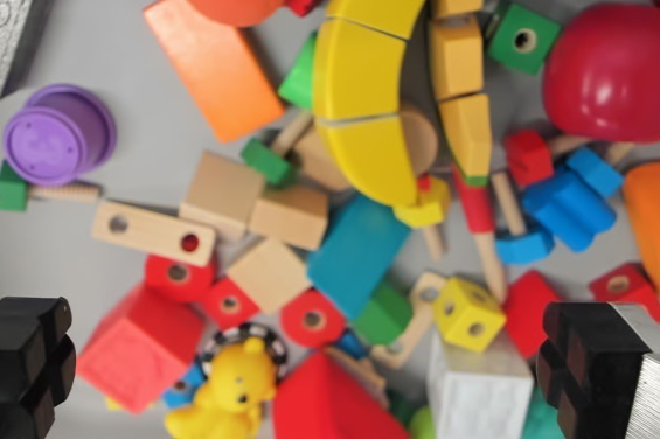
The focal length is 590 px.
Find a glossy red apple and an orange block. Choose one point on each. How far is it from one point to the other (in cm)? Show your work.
Glossy red apple: pixel (619, 71), depth ≈ 30.3 cm
Orange block: pixel (214, 65), depth ≈ 35.0 cm
Offset in the image plane ≈ 21.6 cm
Depth offset = 35.0 - 30.3 = 4.7 cm
Total distance = √(offset in the image plane² + depth offset²) = √(21.6² + 4.7²) = 22.1 cm
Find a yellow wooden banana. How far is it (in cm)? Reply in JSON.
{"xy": [374, 71], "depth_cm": 30.3}
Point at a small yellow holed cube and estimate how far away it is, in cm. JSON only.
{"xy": [469, 312], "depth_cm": 38.5}
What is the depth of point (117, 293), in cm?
42.5
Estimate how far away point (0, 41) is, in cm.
33.9
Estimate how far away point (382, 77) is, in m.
0.30
